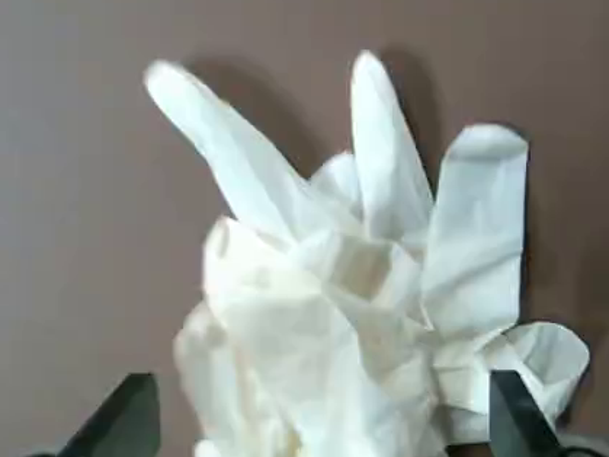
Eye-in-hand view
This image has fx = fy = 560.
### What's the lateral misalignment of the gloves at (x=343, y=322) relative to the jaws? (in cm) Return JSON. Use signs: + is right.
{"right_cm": 0.4}

